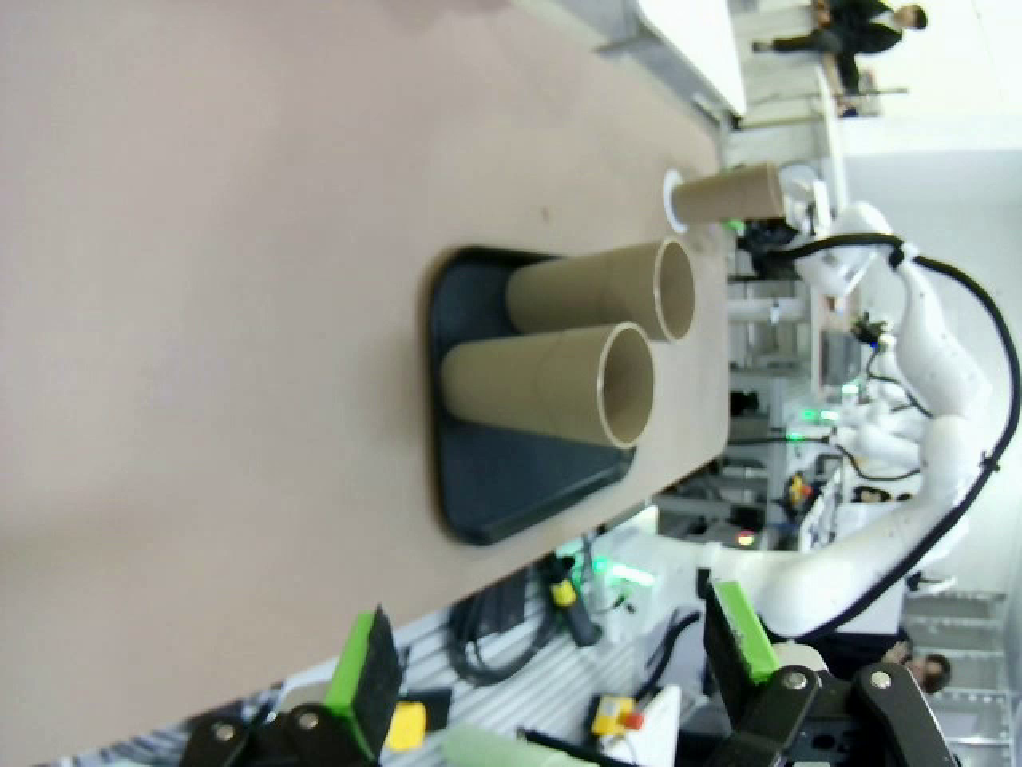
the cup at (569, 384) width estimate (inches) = 3
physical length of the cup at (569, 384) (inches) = 6
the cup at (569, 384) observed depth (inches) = 15
